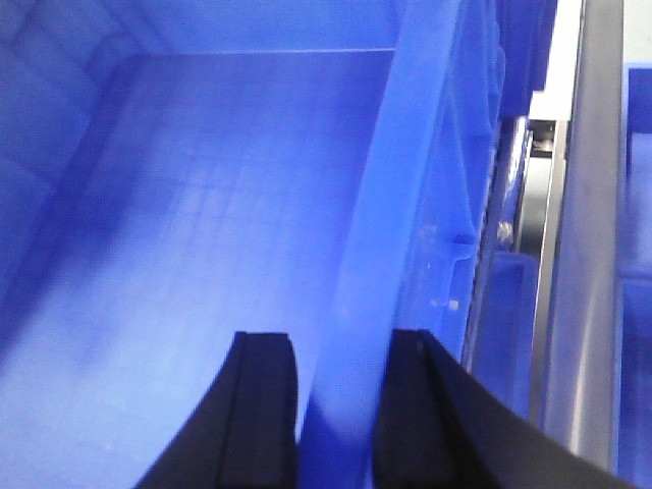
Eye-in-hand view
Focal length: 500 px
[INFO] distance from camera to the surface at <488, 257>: 0.434 metres
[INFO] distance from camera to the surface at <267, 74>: 0.361 metres
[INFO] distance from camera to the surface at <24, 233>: 0.356 metres
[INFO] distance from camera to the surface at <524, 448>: 0.069 metres
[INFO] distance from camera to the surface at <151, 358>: 0.290 metres
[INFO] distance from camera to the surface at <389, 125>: 0.131 metres
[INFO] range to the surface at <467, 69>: 0.193 metres
